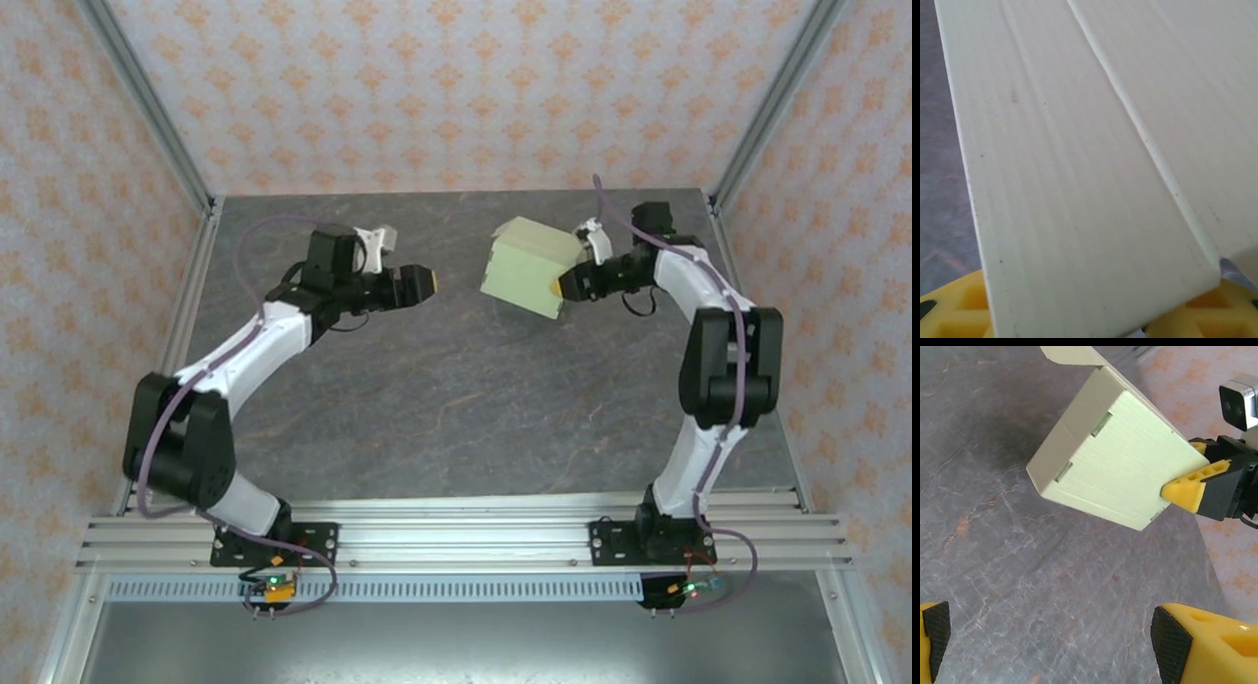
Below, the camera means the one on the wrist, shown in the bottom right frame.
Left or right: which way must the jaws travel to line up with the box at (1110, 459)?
Right
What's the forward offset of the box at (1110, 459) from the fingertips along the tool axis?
155 mm
